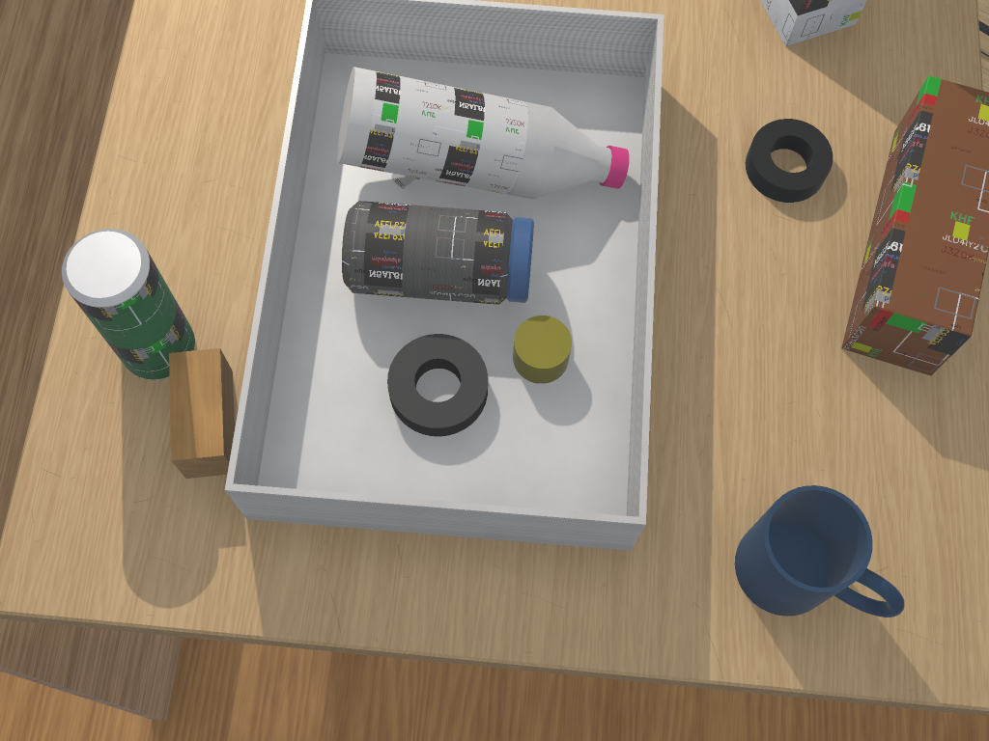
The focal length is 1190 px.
### Depth estimate for the bottle at x=468, y=138, please.
The bottle at x=468, y=138 sits about 0.819 m away.

### How far into the scene is the box at x=927, y=233, counting from the camera?
Roughly 0.801 m.

### At what distance from the camera does the cylinder at x=542, y=349 appear?
It's about 0.813 m away.

### quick check: the point at x=58, y=267 or the point at x=922, y=457 closer to cam?
The point at x=922, y=457, by the look of it.

### What distance separates the point at x=420, y=684 from the camera?
1.610 m from the camera.

### What's the distance to the point at x=723, y=430 from the camera position?
The point at x=723, y=430 sits about 0.829 m away.

### Find the real distance, not the image one, between the cylinder at x=542, y=349 and the bottle at x=468, y=138.
Estimated: 0.155 m.

### What's the depth to the point at x=521, y=241?
Close to 0.806 m.

